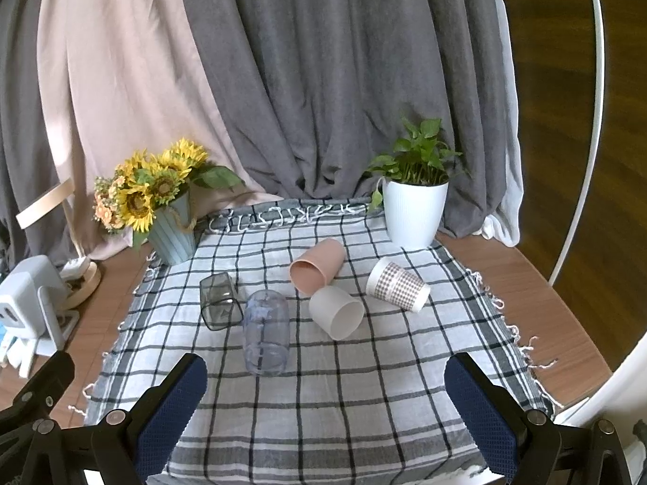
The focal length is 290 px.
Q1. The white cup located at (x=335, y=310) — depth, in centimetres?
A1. Roughly 40.0 centimetres.

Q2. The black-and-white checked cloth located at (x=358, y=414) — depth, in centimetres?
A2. Roughly 33.2 centimetres.

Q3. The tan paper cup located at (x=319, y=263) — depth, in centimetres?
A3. Roughly 48.2 centimetres.

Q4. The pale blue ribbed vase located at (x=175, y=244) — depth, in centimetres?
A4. Roughly 59.4 centimetres.

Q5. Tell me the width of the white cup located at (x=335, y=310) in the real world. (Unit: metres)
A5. 0.083 metres wide.

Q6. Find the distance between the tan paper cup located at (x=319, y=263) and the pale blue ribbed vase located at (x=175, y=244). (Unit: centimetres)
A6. I get 35.1 centimetres.

